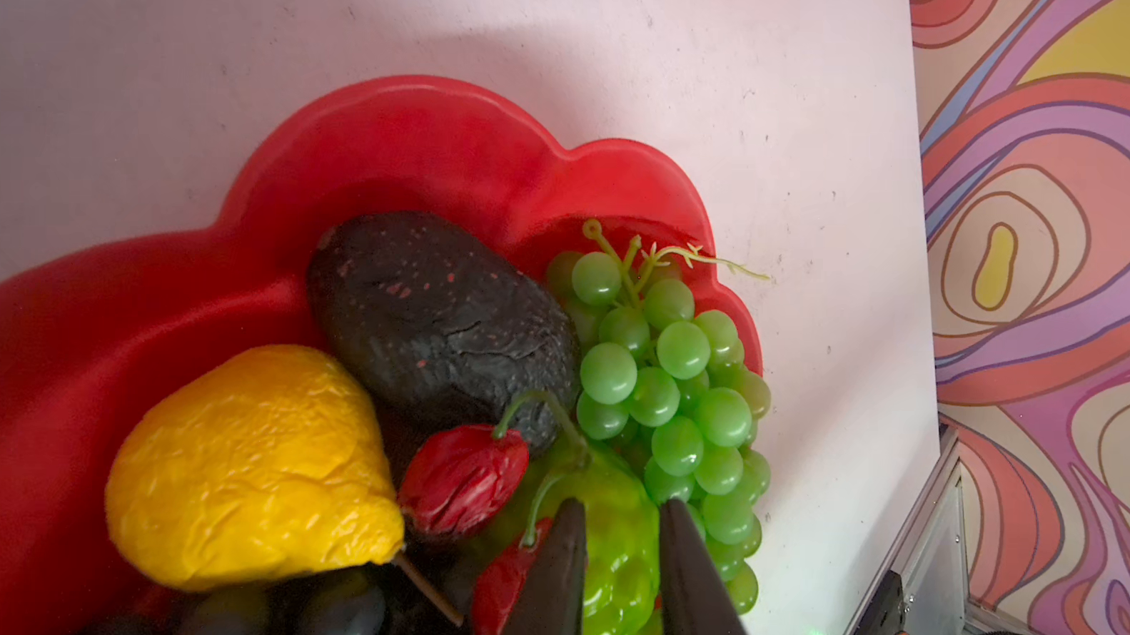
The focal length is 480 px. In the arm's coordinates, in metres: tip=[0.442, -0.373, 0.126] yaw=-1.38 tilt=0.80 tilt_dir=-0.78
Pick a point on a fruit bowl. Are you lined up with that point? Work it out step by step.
Fruit bowl: pixel (68, 349)
Spot straight below the gripper: (513, 461)
Gap right in the picture ≈ -0.080 m
Gap up in the picture ≈ 0.035 m
Picture right, in the arm's axes = (cos(yaw), sin(yaw)) = (cos(-1.38), sin(-1.38)) = (0.190, -0.982)
Picture up, in the arm's axes = (-sin(yaw), cos(yaw)) = (0.982, 0.190)
Move = gap right · picture right + gap up · picture up = -0.080 · (0.190, -0.982) + 0.035 · (0.982, 0.190) = (0.019, 0.085) m
New position = tip + move = (0.442, -0.373) + (0.019, 0.085) = (0.461, -0.288) m
Length of the move = √(0.019² + 0.085²) = 0.087 m
Lined up (within 0.02 m)? 0.087 ≥ 0.02, so no
